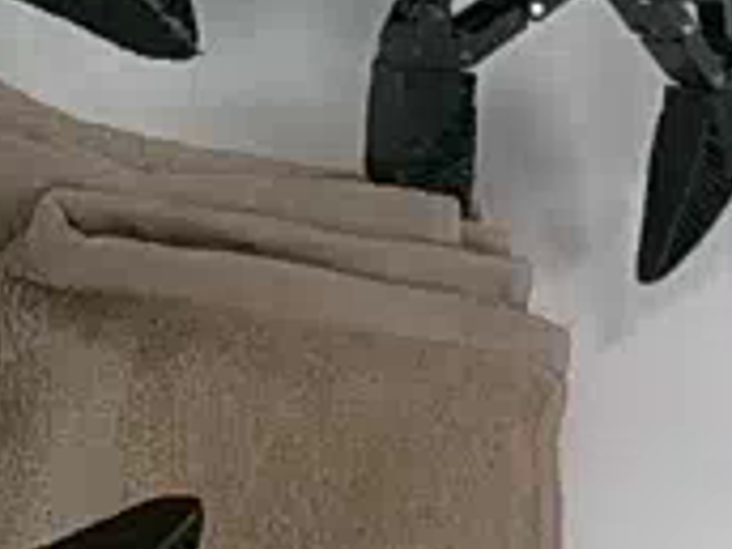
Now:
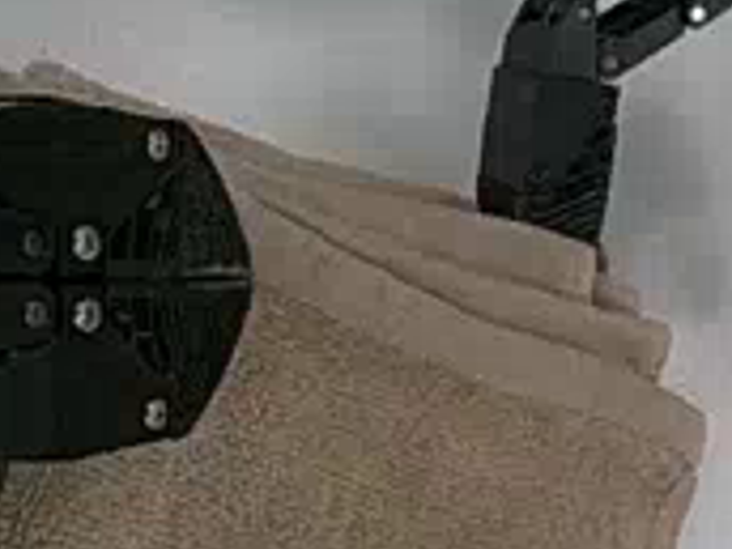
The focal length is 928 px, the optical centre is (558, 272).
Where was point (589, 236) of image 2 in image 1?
[461, 194]
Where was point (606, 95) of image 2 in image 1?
[465, 81]
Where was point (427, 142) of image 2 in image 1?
[321, 127]
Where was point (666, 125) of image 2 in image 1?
[533, 106]
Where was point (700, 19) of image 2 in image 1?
[539, 13]
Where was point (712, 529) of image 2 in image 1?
[592, 441]
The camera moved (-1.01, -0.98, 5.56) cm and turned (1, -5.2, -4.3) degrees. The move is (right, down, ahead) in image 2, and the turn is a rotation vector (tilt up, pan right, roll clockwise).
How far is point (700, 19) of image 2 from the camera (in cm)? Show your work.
Match in image 1: (539, 13)
Lens distortion: small
Corrected for the turn = (539, 13) rotated by (-1, 5.2, 4.3) degrees = (642, 32)
Shift in x = 642 - 700 = -58 px
Pixels from centre = 642 - 558 = 84 px
Depth = (focal length × move right - pixels from centre × move ahead) / shift = (928 × (-1.01) - 84 × 5.56) / (-58) = (-937.28 - 467.04) / (-58) = -1404.32 / (-58) = 24.2 cm
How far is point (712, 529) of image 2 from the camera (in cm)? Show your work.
Match in image 1: (592, 441)
Lens distortion: small
Corrected for the turn = (592, 441) rotated by (-1, 5.2, 4.3) degrees = (663, 464)
Shift in y = 464 - 529 = -65 px
Pixels from centre = 464 - 272 = 192 px
Depth = (focal length × move down - pixels from centre × move ahead) / shift = (928 × (-0.98) - 192 × 5.56) / (-65) = (-909.44 - 1067.52) / (-65) = -1976.96 / (-65) = 30.4 cm
